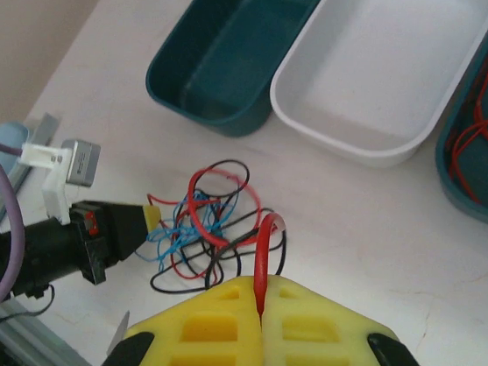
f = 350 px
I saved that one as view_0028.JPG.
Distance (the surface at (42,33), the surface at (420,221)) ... 0.70 m
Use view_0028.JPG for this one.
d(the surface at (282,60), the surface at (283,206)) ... 0.16 m
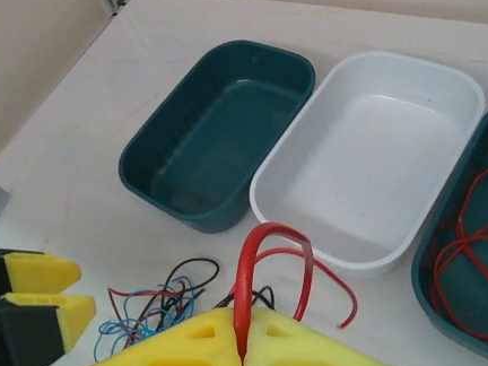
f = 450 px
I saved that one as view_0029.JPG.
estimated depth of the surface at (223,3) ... 0.73 m
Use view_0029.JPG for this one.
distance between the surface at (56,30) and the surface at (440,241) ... 0.72 m
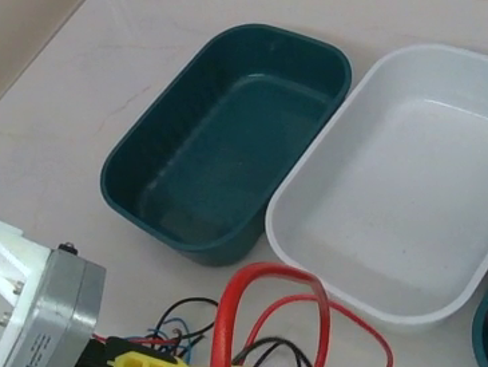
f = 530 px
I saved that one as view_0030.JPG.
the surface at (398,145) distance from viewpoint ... 0.50 m
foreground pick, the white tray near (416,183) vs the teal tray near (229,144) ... the white tray
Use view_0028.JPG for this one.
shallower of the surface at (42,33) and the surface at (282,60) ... the surface at (282,60)
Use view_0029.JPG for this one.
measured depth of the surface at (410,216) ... 0.45 m
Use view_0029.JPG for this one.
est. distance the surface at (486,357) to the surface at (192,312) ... 0.27 m
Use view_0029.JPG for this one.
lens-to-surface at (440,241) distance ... 0.42 m
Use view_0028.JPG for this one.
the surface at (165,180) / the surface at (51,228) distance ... 0.16 m
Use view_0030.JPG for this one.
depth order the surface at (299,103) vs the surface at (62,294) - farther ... the surface at (299,103)
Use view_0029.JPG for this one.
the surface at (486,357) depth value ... 0.36 m
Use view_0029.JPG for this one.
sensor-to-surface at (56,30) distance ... 0.79 m
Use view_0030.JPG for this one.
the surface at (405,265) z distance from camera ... 0.44 m
